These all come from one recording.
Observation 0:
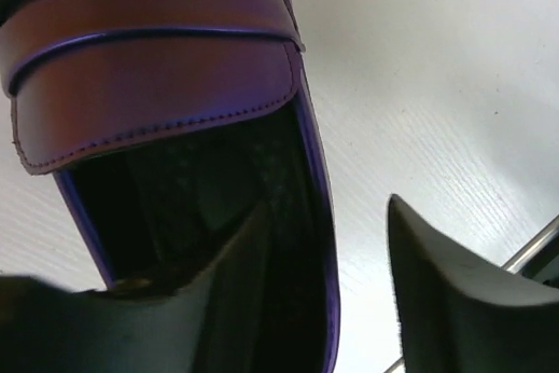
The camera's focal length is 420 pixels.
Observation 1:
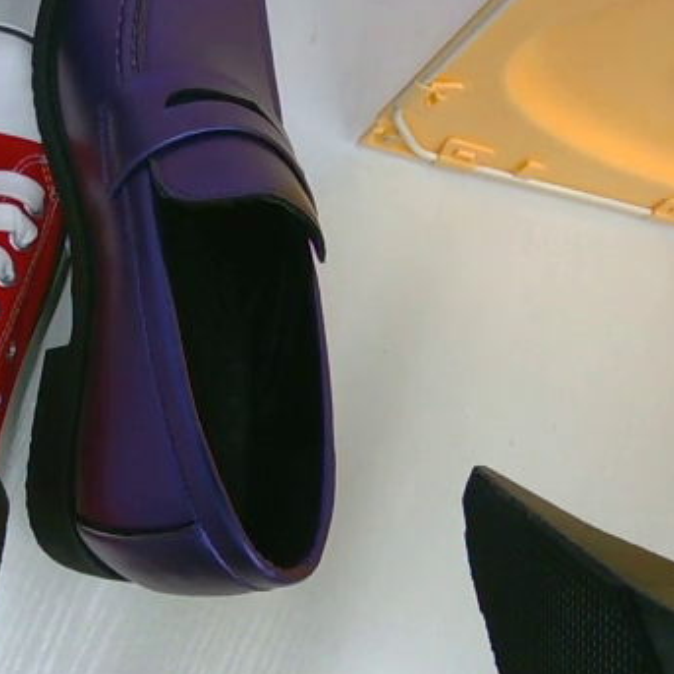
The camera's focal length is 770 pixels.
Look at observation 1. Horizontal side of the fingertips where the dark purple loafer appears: left
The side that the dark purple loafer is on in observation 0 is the left.
